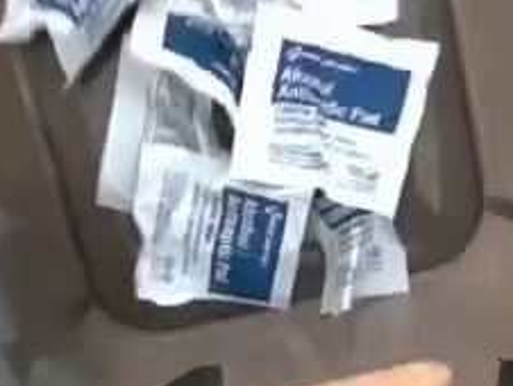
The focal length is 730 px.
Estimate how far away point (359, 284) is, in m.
0.21
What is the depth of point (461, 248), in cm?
21.9
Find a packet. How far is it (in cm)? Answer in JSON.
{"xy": [337, 80], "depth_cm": 19.5}
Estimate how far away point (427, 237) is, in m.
0.22
